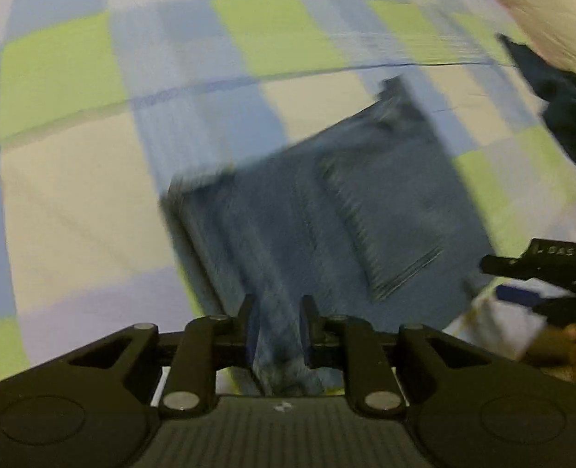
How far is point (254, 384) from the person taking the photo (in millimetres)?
231

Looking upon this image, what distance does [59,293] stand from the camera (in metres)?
0.22

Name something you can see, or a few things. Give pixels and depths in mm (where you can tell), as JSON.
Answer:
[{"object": "checked bedsheet", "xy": [82, 201], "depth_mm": 246}, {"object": "dark crumpled garment", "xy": [566, 109], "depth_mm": 535}, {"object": "cream duvet", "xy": [566, 7]}]

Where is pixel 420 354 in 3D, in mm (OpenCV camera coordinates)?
(34, 32, 83)

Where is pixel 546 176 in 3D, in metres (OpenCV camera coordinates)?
(0.432, -0.095, 0.461)

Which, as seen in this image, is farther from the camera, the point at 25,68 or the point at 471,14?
the point at 471,14

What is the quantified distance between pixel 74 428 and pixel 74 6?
0.46 metres

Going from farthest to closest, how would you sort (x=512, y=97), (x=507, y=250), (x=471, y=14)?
1. (x=471, y=14)
2. (x=512, y=97)
3. (x=507, y=250)

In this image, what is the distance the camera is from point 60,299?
0.708 feet

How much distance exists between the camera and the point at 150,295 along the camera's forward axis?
0.24 metres

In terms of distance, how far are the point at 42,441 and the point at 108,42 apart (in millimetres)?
387

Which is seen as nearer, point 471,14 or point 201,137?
point 201,137

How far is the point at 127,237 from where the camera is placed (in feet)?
0.82

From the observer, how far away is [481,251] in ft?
1.09

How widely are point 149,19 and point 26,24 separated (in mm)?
163

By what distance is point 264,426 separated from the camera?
5.9 cm

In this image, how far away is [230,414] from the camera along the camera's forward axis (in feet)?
0.20

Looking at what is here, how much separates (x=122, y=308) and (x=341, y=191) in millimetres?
198
